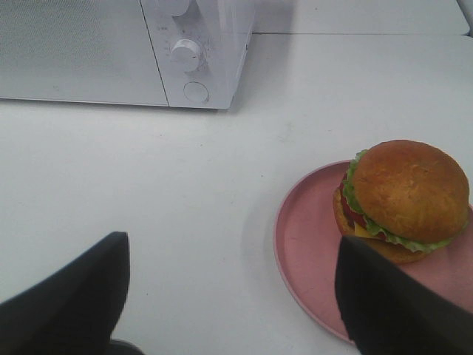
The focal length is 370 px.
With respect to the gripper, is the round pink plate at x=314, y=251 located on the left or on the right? Easy: right.
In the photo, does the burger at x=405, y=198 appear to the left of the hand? no
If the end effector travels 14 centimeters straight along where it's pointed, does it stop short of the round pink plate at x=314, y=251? yes
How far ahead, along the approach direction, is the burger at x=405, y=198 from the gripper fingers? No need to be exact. 0.18 meters in the pointing direction.
